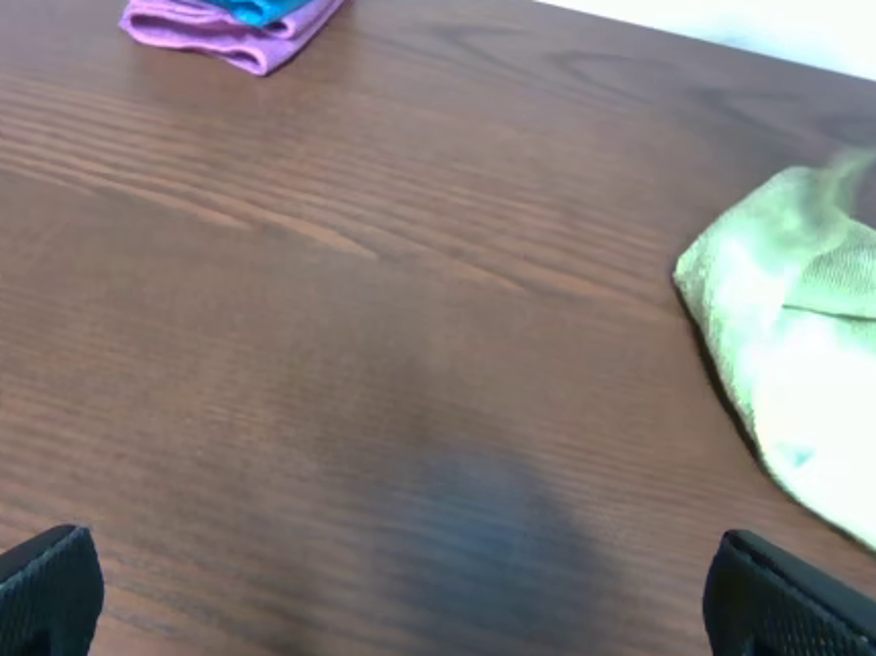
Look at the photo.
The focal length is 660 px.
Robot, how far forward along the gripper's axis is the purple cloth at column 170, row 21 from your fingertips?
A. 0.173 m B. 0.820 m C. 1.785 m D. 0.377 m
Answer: D. 0.377 m
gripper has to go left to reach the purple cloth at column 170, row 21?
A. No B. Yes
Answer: B. Yes
